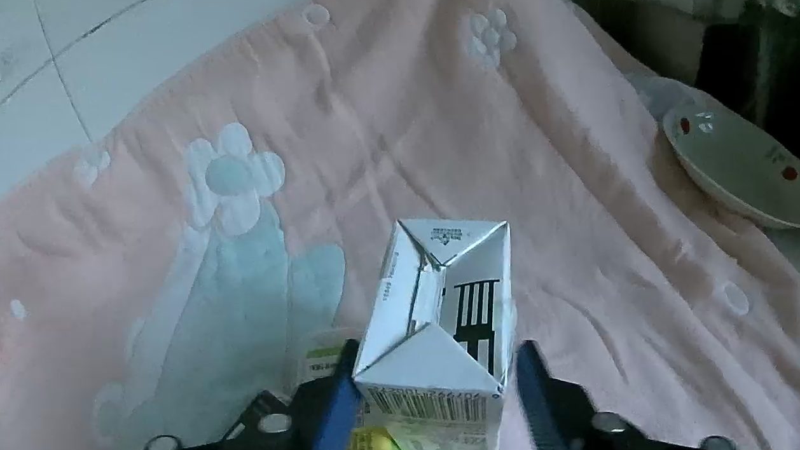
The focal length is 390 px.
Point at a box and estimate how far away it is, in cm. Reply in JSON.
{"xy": [435, 347], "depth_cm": 10.0}
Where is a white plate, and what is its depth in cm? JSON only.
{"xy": [725, 152], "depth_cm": 29.6}
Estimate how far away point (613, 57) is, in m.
0.361
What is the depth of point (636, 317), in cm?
21.1
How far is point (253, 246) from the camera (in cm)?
29.2
